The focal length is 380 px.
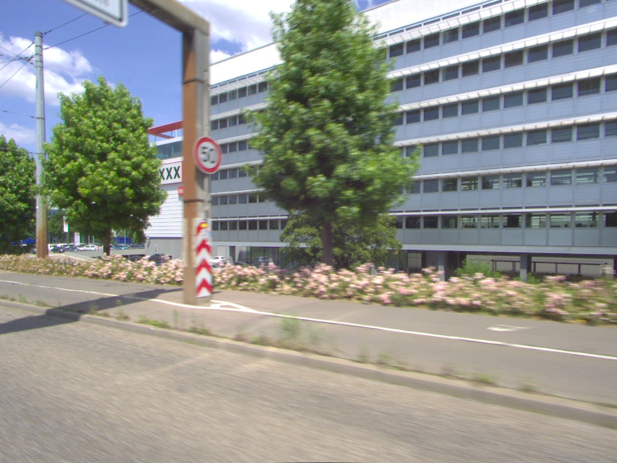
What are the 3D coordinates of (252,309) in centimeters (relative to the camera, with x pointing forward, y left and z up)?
(755, 112, -149)

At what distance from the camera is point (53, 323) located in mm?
7475

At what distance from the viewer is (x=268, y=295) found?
9408 mm

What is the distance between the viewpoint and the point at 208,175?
802 centimetres

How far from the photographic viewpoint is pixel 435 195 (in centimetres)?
3666

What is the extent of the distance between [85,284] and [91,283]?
0.59 ft

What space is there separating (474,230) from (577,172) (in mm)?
9006

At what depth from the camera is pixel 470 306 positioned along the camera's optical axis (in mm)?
6772

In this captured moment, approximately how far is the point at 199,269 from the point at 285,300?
6.46 feet

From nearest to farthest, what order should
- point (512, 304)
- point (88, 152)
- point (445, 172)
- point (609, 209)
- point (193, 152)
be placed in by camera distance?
point (512, 304), point (193, 152), point (88, 152), point (609, 209), point (445, 172)

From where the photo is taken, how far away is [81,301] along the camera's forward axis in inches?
357

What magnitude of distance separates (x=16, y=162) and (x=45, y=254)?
735 cm

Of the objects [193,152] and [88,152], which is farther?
[88,152]

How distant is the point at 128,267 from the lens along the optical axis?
13237 millimetres

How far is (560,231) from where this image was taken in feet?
102

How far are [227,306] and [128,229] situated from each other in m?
11.5

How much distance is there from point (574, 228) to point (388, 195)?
94.1ft

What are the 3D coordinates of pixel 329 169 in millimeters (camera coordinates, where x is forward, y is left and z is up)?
(8878, -500, 1381)

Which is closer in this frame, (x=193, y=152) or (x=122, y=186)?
(x=193, y=152)

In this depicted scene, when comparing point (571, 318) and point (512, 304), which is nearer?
point (571, 318)

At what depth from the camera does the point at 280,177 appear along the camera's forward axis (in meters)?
10.7

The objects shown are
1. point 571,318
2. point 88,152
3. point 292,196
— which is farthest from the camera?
point 88,152

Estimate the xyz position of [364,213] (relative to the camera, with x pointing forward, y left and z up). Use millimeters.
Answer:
(9499, -1421, 432)
